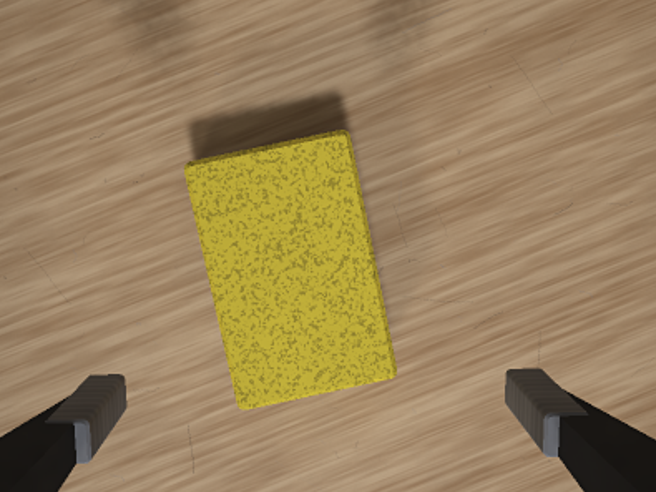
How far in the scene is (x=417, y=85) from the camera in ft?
0.890

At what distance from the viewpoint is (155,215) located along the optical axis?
0.888 ft

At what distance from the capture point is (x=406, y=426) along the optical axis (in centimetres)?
28.9

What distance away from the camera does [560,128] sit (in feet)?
0.910

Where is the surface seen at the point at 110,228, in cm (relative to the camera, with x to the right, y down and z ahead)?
(-9.5, -0.8, 27.0)

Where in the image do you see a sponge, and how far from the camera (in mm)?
[291,268], 247 mm

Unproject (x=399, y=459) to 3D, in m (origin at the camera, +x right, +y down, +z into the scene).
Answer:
(0.033, 0.098, 0.291)

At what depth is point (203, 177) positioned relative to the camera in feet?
0.790

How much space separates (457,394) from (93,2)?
0.768ft

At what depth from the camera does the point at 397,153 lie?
0.274m

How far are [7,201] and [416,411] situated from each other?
0.667 feet

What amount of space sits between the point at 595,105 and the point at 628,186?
3.9 centimetres

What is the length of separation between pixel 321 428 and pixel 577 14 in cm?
21.5

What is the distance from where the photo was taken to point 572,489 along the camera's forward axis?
297 mm

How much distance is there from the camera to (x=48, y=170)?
0.266 metres
